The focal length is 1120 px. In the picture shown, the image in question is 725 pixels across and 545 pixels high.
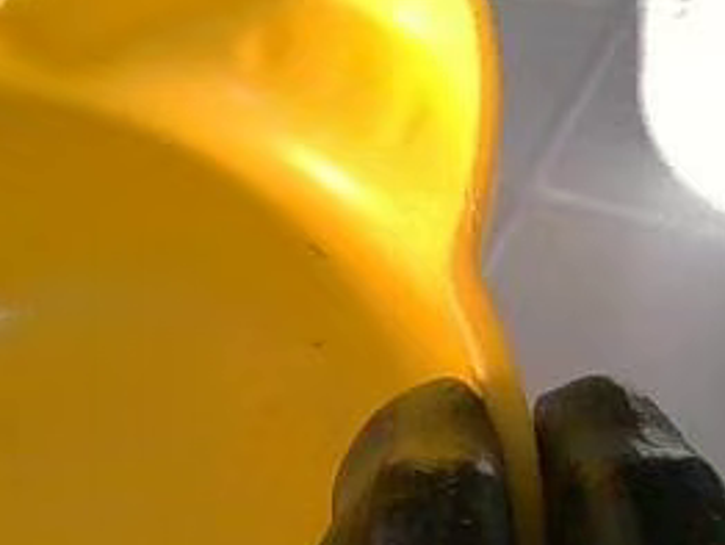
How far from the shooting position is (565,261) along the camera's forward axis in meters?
0.258

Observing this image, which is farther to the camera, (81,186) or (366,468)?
(81,186)

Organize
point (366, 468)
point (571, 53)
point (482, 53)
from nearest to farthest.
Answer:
point (366, 468), point (482, 53), point (571, 53)

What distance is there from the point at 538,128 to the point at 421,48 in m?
0.196

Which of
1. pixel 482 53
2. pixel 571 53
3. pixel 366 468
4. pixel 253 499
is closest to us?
pixel 366 468

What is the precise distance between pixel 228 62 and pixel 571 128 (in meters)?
0.193

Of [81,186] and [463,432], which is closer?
[463,432]

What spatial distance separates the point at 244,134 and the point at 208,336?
2.6 cm

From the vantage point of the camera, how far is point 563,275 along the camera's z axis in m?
0.254

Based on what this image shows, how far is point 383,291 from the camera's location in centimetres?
12.6

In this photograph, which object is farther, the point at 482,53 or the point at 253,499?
the point at 253,499

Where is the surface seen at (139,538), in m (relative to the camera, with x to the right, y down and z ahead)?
(-0.027, 0.032, 0.136)

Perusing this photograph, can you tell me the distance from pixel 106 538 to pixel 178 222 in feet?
0.130

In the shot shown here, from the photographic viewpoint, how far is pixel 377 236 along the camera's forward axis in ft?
0.411

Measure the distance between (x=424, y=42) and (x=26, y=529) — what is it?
0.077 m

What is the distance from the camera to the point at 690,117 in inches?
10.26

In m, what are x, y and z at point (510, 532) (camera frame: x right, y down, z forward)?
(0.010, 0.017, 0.072)

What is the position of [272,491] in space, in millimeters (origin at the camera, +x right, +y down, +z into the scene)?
(-11, 26, 133)

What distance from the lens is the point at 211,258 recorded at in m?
0.138

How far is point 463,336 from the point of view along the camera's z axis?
91mm

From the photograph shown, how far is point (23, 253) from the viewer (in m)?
0.140

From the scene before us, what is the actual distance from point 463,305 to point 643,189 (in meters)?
0.198

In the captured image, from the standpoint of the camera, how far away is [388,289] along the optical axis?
126 mm
